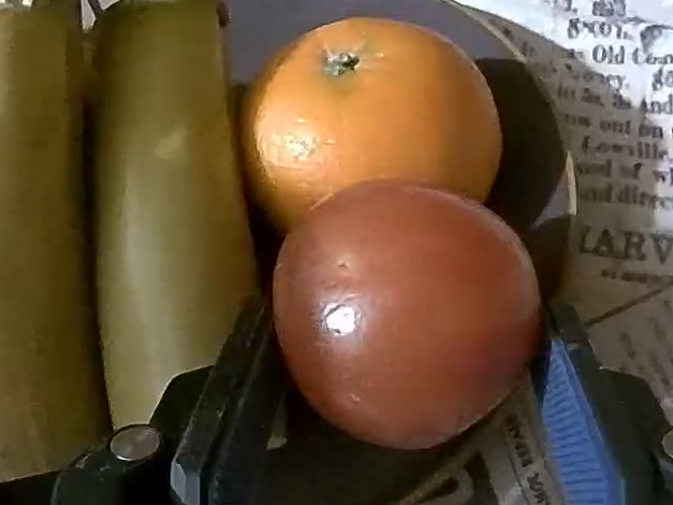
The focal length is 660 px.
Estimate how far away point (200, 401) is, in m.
0.085
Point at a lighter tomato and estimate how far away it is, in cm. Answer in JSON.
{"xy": [406, 312], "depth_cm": 9.4}
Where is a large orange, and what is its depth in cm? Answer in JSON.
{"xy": [368, 113], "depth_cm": 13.9}
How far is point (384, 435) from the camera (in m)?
0.097
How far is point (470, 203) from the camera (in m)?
0.109
